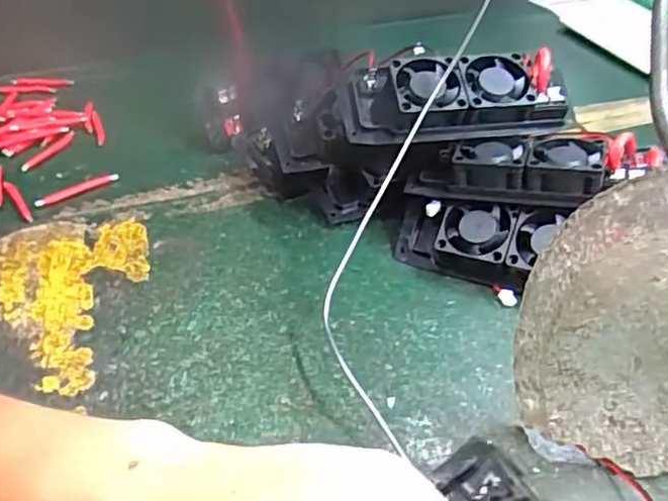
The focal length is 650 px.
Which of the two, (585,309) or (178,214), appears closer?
(585,309)

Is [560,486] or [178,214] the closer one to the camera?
[560,486]

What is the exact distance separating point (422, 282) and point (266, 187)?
0.147 metres

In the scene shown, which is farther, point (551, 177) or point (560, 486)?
point (551, 177)

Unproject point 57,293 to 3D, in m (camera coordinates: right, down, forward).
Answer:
(-0.164, 0.025, 0.385)

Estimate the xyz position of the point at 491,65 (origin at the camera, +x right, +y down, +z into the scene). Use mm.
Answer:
(94, -110, 389)

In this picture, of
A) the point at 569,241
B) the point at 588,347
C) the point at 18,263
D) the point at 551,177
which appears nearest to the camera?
the point at 569,241

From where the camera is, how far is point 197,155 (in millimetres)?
516

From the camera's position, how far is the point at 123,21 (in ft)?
4.823

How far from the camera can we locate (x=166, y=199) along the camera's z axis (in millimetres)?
465

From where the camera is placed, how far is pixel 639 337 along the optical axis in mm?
271

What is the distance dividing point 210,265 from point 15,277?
0.118 meters

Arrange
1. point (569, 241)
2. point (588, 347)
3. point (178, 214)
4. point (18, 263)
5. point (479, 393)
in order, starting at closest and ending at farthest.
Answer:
point (569, 241)
point (588, 347)
point (479, 393)
point (18, 263)
point (178, 214)

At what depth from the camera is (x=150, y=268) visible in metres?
0.404

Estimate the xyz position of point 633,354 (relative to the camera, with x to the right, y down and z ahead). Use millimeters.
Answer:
(128, 44, 276)

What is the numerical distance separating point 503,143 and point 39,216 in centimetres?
31.4

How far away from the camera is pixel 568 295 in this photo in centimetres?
25.4

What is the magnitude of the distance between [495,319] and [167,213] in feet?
0.760

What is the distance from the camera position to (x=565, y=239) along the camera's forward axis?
0.243 metres

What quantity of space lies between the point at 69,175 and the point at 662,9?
17.22 inches

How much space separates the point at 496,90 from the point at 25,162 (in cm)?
35.7

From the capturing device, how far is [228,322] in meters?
0.365

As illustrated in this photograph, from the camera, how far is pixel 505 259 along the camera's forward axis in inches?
14.19
